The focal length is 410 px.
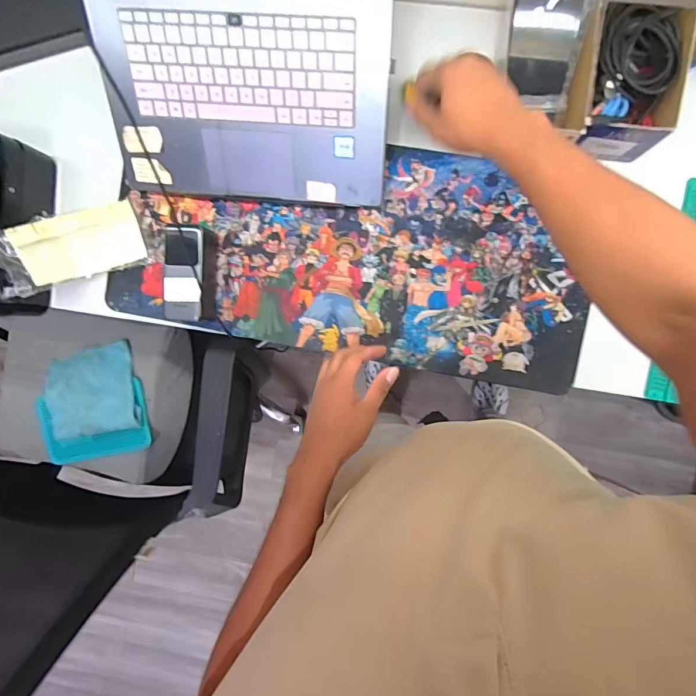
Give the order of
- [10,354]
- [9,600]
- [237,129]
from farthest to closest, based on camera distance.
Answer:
[9,600]
[10,354]
[237,129]

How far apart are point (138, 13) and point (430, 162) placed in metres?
0.379

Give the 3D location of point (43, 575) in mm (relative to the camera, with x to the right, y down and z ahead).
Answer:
(-1133, 852, 1610)

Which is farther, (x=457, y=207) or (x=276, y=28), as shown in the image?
(x=457, y=207)

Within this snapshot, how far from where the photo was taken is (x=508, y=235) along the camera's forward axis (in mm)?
555

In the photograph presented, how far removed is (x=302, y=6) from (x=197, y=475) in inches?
26.14

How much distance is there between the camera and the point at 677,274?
25.9 centimetres

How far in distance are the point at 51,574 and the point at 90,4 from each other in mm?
1872

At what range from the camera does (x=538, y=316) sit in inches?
21.84

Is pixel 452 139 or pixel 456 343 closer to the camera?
pixel 452 139

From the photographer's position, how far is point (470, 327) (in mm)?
570

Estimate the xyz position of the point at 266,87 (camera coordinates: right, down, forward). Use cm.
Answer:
(-9.6, -31.4, 51.1)

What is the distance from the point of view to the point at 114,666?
1.371 meters

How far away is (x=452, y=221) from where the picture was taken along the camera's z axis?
0.563 m

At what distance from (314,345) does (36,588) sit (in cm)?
171.5

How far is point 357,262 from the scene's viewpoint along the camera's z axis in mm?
588

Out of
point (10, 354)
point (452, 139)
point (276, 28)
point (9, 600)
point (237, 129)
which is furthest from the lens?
point (9, 600)

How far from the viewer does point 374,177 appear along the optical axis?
0.543 metres

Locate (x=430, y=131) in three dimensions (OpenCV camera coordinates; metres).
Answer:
(0.091, -0.235, 0.448)

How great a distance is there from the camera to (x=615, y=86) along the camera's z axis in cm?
45.0

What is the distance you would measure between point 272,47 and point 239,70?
0.155 feet

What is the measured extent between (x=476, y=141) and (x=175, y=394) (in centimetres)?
72.0

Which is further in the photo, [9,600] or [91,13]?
[9,600]
